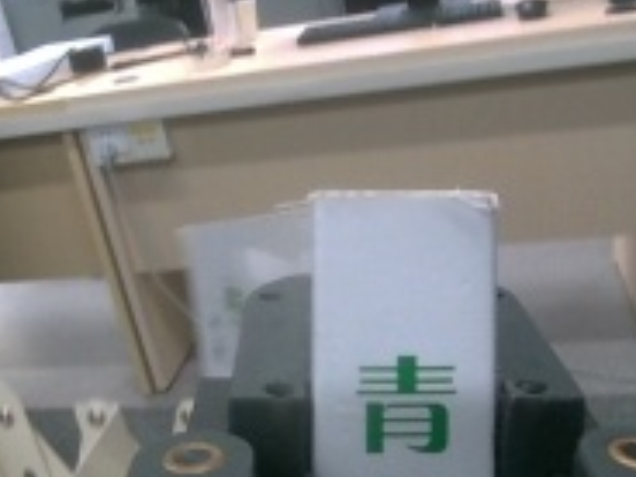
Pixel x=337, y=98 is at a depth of 4.7 ft.
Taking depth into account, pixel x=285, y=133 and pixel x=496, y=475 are 4.7 ft apart.
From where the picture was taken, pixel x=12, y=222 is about 5.5 ft away.
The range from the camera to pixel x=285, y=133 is 4.9 ft.
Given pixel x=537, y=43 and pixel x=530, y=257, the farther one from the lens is pixel x=530, y=257.
